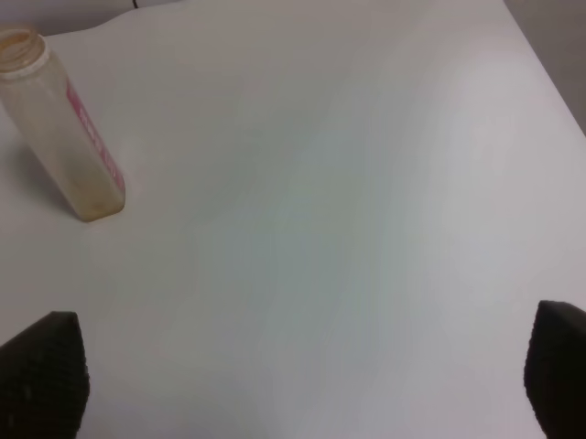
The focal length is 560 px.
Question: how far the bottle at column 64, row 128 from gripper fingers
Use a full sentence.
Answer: The distance separating the bottle at column 64, row 128 from the fingertips is 11.7 in.

